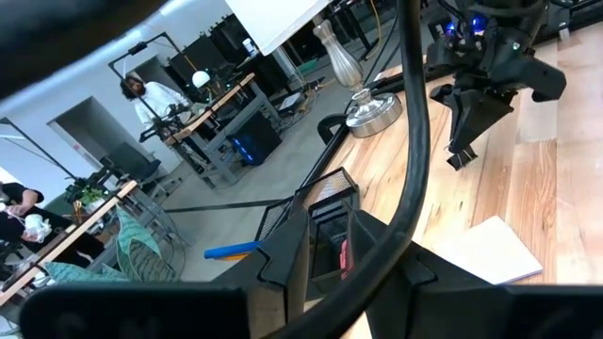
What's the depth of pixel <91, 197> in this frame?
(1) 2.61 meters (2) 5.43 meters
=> (1) 2.61 meters
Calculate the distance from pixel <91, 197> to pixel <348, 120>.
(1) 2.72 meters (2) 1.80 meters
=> (1) 2.72 meters
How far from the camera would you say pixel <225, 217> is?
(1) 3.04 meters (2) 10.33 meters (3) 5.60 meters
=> (1) 3.04 meters
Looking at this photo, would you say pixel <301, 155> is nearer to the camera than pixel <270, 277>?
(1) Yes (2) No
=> (2) No
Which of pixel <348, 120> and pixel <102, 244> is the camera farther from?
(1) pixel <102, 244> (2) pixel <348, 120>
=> (1) pixel <102, 244>
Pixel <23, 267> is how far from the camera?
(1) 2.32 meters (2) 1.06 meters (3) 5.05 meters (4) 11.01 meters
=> (1) 2.32 meters
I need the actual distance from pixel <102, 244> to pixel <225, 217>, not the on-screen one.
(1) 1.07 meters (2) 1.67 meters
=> (1) 1.07 meters
